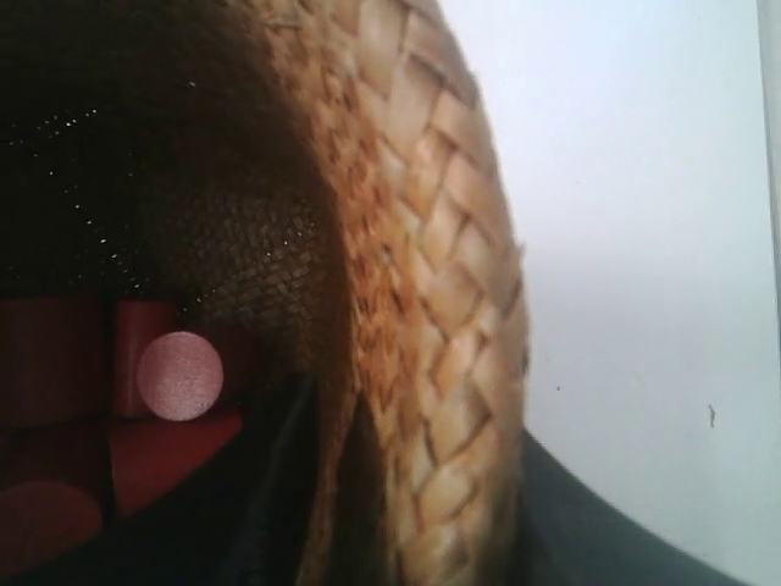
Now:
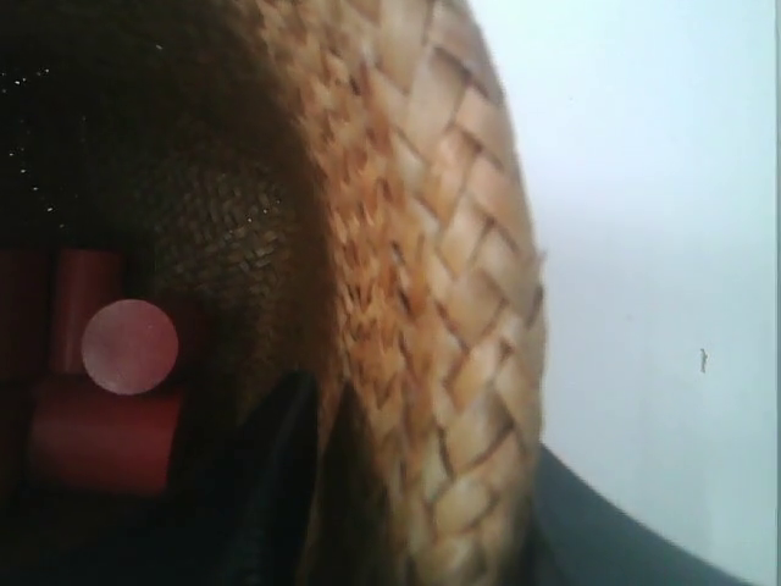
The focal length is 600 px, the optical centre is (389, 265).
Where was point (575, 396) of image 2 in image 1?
[594, 451]
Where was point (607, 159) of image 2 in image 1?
[615, 235]
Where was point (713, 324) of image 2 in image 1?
[721, 383]
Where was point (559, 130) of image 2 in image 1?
[570, 210]
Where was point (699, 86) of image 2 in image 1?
[698, 167]
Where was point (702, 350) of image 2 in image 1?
[710, 407]
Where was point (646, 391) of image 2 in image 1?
[661, 446]
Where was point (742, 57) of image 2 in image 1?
[737, 141]
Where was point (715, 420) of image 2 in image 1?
[728, 474]
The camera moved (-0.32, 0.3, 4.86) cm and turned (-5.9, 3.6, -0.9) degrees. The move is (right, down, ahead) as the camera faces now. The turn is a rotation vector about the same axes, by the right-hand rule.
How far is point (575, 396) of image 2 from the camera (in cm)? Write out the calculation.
In image 1: (594, 451)
Lens distortion: small
Without the rotation = (594, 451) rotated by (5.9, -3.6, 0.9) degrees = (546, 385)
Disparity in x = 546 - 575 = -29 px
Pixels from centre = 546 - 389 = 157 px
Depth = (focal length * move right - pixels from centre * move ahead) / disparity = (600 * (-0.32) - 157 * 4.86) / (-29) = (-192 - 763.02) / (-29) = -955.02 / (-29) = 32.9 cm
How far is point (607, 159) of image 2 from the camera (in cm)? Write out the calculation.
In image 1: (615, 235)
Lens distortion: small
Without the rotation = (615, 235) rotated by (5.9, -3.6, 0.9) degrees = (576, 177)
Disparity in x = 576 - 607 = -31 px
Pixels from centre = 576 - 389 = 187 px
Depth = (focal length * move right - pixels from centre * move ahead) / disparity = (600 * (-0.32) - 187 * 4.86) / (-31) = (-192 - 908.82) / (-31) = -1100.82 / (-31) = 35.5 cm
